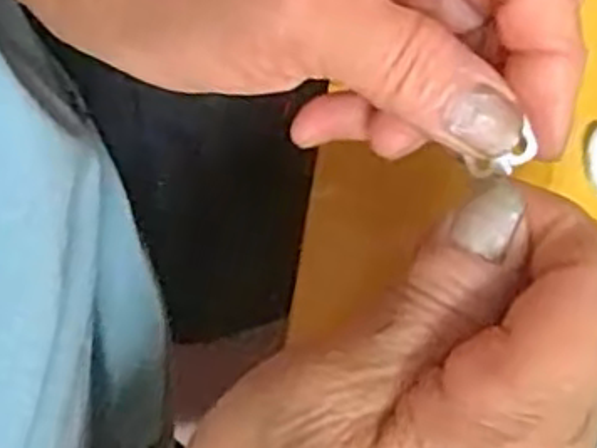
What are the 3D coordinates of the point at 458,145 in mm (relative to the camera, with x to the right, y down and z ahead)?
(37, -19, 222)

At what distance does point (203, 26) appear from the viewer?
200 millimetres

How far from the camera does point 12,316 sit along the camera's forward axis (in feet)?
0.83

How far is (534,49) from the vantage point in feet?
0.70

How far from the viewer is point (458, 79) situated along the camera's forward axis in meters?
0.22

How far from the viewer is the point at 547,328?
0.637 ft

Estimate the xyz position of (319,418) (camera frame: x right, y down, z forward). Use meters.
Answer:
(0.004, 0.038, 0.192)

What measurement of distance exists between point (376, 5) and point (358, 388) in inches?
3.15

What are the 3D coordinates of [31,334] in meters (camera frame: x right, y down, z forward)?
(-0.072, 0.029, 0.253)

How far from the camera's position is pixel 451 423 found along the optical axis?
0.609 feet

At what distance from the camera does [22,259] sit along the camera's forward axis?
0.26 metres

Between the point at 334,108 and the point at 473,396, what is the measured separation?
95 mm

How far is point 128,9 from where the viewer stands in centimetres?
20.7

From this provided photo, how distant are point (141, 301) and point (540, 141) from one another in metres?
0.16

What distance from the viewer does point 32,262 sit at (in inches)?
10.04
